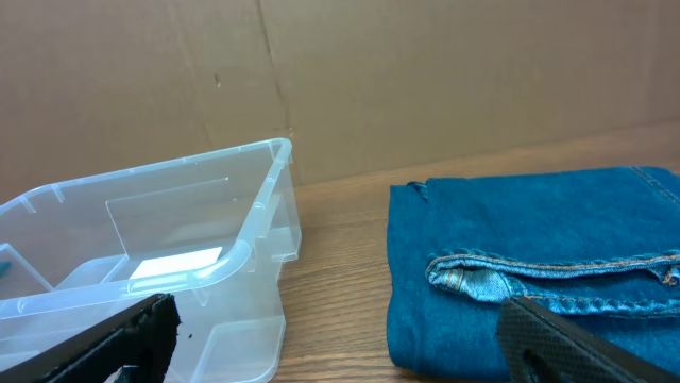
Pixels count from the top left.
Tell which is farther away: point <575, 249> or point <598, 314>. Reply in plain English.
Point <575, 249> is further.
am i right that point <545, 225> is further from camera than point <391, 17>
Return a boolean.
false
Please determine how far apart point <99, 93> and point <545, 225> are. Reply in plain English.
They're about 69.6 cm apart.
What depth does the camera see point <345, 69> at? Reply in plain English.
It's roughly 56.3 cm from the lens.
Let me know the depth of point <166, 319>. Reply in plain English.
Depth: 9.1 cm.
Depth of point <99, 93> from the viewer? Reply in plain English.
Around 59.1 cm.
